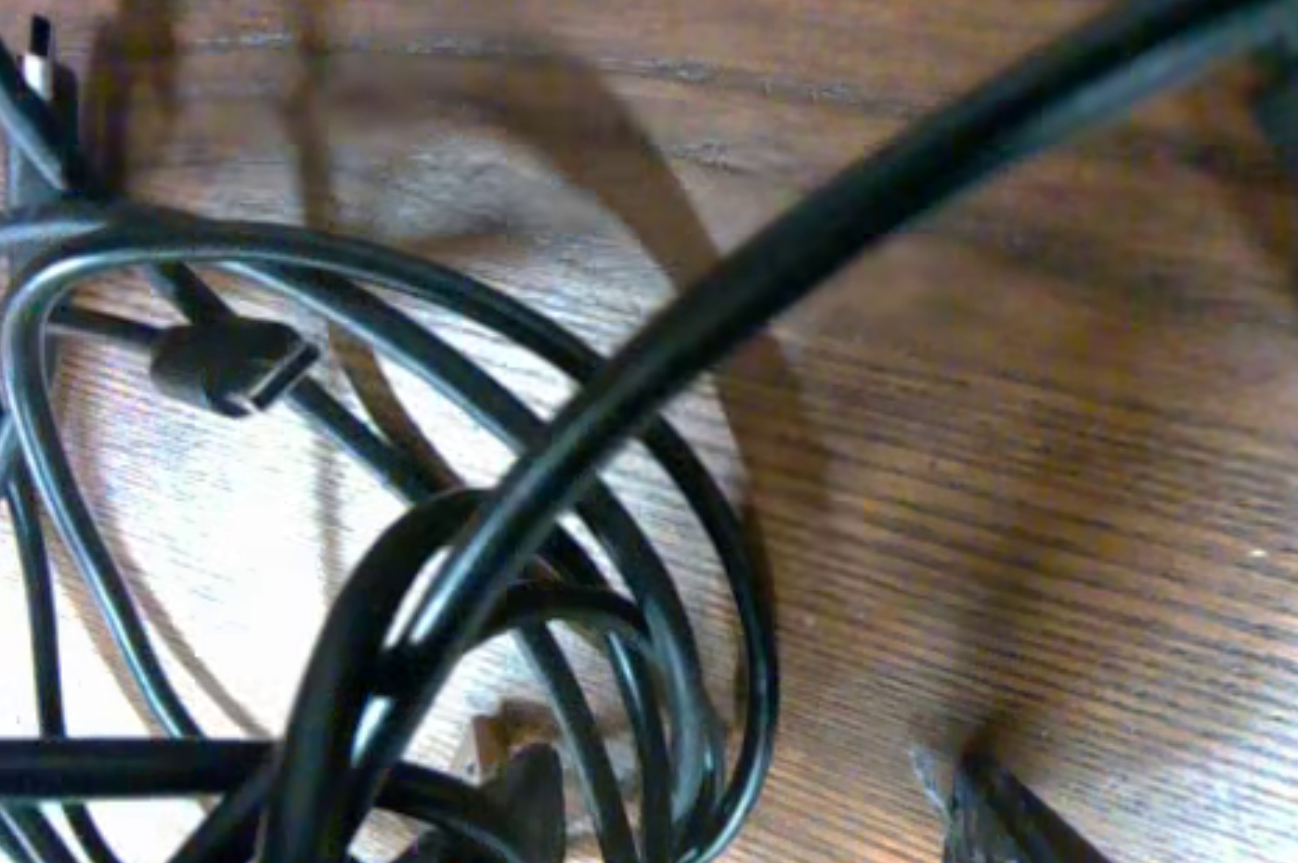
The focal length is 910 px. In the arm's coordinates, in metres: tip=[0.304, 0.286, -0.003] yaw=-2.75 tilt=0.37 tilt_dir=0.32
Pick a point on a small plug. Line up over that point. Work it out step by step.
Small plug: pixel (235, 377)
Going straight down, the gripper lands at: (785, 758)
Error right in the picture ~ -0.062 m
Error up in the picture ~ 0.039 m
Picture right, in the arm's axes = (cos(yaw), sin(yaw)) = (cos(-2.75), sin(-2.75)) = (-0.924, -0.382)
Picture up, in the arm's axes = (-sin(yaw), cos(yaw)) = (0.382, -0.924)
Move = error right * picture right + error up * picture up = -0.062 * (-0.924, -0.382) + 0.039 * (0.382, -0.924) = (0.072, -0.012) m
New position = tip + move = (0.304, 0.286) + (0.072, -0.012) = (0.376, 0.274) m
Length of the move = sqrt(0.072**2 + (-0.012)**2) = 0.073 m
Lined up before the move (within 0.02 m)? 0.073 >= 0.02, so no
